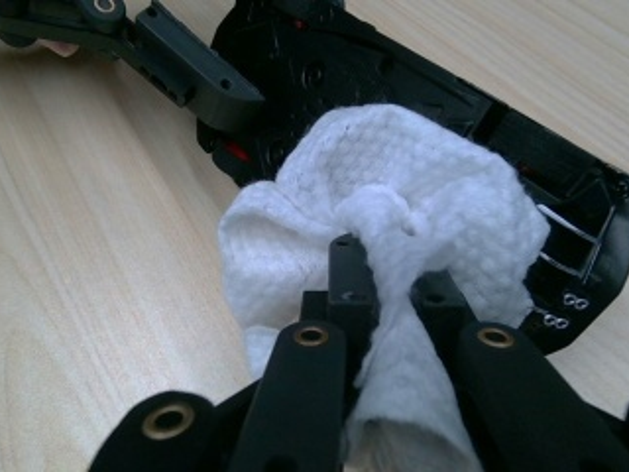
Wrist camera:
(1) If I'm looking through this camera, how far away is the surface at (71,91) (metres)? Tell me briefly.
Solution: From where the picture was taken, the surface at (71,91) is about 0.212 metres away.
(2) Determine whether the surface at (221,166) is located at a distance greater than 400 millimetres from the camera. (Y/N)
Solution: N
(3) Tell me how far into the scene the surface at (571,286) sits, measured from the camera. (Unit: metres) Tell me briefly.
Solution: The surface at (571,286) lies at roughly 0.088 metres from the camera.
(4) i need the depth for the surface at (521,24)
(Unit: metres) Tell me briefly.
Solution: From the lens, the surface at (521,24) is about 0.220 metres away.
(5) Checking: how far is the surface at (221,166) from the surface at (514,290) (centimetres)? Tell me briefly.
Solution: Measured point to point, the surface at (221,166) and the surface at (514,290) are 11.7 centimetres apart.
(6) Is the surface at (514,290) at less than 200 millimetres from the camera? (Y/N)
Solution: Y
